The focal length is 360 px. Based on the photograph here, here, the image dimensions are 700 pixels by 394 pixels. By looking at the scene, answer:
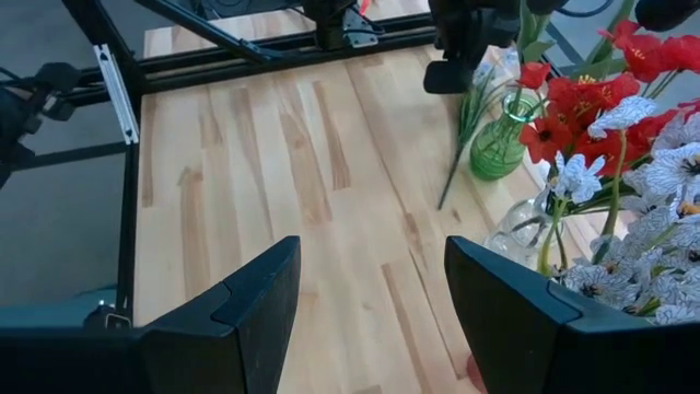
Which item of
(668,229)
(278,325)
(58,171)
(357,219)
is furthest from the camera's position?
(58,171)

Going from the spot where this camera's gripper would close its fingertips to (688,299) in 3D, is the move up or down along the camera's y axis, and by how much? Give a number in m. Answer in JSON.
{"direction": "down", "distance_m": 0.025}

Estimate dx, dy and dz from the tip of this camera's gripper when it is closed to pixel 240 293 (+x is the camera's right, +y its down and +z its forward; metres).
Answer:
(-0.031, 0.001, -0.041)

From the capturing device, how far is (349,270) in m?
0.47

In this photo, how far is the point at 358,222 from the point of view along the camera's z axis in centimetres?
50.6

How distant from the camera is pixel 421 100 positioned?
0.63 m

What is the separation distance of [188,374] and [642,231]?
0.21 meters

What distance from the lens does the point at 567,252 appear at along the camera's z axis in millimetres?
484

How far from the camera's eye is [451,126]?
0.60 metres

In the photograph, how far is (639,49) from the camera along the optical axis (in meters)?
0.25

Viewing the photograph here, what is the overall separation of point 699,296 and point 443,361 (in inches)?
12.46

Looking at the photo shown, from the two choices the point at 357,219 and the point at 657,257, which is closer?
the point at 657,257

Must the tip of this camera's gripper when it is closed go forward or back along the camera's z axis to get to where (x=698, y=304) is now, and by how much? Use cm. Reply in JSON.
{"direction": "forward", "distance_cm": 3.2}

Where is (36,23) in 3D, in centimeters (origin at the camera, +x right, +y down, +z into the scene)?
(-181.2, -98.7, 205.4)

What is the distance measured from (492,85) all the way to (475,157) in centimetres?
17.8

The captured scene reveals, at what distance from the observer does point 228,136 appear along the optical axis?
587mm

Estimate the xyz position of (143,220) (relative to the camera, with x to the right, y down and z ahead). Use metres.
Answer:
(-0.292, 0.039, 0.507)

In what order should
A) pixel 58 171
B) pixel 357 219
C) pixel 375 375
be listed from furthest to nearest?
pixel 58 171
pixel 357 219
pixel 375 375

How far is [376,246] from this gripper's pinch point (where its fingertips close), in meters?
0.38

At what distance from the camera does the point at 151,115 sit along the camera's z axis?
23.99 inches

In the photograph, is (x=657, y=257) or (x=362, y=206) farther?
(x=362, y=206)

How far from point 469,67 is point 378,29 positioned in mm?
275

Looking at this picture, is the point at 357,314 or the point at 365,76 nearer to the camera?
the point at 357,314

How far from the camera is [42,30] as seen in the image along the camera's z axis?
2.02 meters

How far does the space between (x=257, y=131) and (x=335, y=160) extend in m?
0.14

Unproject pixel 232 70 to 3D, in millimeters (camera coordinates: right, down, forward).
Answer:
(-211, -224, 647)

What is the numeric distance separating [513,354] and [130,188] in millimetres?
587
